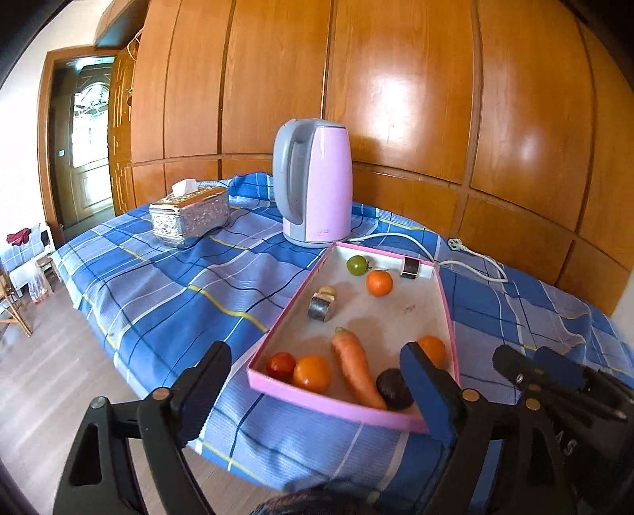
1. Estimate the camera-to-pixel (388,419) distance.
16.1 centimetres
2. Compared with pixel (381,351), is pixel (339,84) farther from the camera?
yes
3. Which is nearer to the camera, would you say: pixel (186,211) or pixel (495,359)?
pixel (495,359)
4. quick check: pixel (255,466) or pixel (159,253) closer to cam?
pixel (255,466)
